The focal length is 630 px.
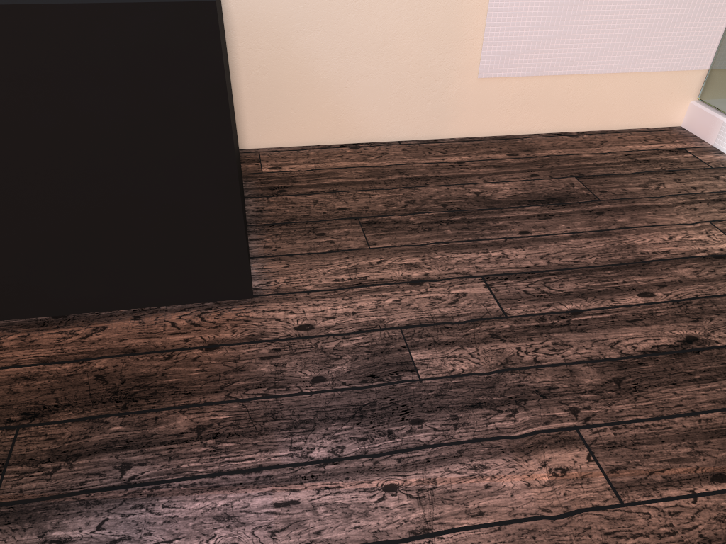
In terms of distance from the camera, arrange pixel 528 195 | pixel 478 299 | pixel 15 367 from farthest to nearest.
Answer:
pixel 528 195
pixel 478 299
pixel 15 367

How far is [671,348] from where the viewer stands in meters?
1.64

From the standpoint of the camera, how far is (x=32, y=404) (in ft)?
4.72

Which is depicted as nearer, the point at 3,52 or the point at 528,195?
the point at 3,52

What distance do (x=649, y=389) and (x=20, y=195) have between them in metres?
1.55

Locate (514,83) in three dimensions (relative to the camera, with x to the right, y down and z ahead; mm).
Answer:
(646, -913, 2680)

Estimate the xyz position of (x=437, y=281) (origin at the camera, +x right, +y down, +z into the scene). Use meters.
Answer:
(0.22, -0.05, 1.87)

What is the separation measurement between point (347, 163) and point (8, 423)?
159cm

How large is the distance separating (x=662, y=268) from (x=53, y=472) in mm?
1754

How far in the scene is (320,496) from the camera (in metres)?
1.26

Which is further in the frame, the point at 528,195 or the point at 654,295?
the point at 528,195

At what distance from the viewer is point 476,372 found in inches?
61.1

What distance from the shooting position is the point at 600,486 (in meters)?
1.29

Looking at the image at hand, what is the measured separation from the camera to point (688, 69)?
2.78 metres

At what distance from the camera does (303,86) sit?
2.53m

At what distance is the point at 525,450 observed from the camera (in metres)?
1.36

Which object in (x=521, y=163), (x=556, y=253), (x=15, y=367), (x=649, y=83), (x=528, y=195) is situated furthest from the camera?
(x=649, y=83)

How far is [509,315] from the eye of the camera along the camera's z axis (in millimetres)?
1739

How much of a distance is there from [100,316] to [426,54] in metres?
1.64

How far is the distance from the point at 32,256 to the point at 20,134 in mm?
331

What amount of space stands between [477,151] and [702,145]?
1019 mm

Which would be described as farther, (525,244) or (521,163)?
(521,163)

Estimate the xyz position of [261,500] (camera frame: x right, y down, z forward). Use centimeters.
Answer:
(-20, 41, 125)
